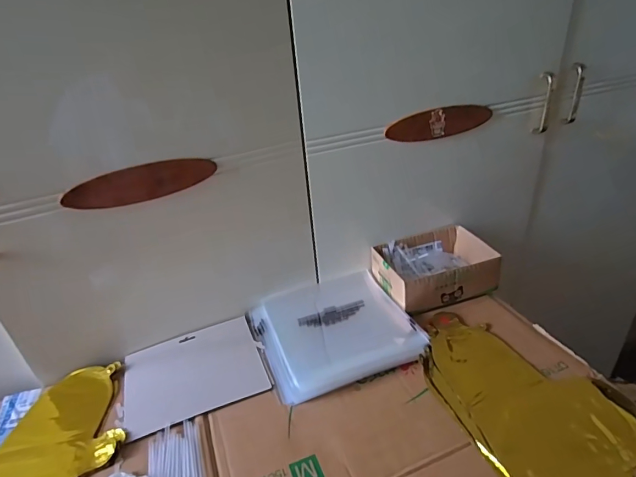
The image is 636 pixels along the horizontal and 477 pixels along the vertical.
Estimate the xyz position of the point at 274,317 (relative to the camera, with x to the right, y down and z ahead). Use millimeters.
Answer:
(-71, 130, 687)

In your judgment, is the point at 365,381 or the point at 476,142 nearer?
the point at 365,381

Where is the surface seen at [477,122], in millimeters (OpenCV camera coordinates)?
(269, -195, 708)

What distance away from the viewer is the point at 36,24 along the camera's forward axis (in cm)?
59.8

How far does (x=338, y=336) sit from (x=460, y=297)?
0.218 meters

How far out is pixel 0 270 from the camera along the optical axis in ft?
1.787

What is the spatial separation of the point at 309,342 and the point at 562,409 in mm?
343

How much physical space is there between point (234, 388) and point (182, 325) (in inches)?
6.47

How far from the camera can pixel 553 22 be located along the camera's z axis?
710mm

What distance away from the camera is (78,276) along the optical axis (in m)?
0.616

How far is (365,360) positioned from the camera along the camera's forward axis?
60.8 centimetres

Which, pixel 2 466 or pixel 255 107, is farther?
pixel 255 107

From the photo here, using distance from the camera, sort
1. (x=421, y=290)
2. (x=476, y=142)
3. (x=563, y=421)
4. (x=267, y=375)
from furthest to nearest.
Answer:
(x=476, y=142), (x=421, y=290), (x=267, y=375), (x=563, y=421)

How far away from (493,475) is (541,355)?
0.211 metres

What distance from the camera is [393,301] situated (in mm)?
694

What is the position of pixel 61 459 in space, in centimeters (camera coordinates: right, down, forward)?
(-31.4, 27.1, 51.5)

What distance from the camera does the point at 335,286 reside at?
0.745 metres

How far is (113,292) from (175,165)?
0.236 metres

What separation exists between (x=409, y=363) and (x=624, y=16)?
1081 millimetres

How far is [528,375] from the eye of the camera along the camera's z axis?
1.865ft

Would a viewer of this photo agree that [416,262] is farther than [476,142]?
No

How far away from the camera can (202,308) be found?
2.319ft

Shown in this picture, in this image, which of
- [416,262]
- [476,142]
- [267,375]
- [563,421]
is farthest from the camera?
[476,142]
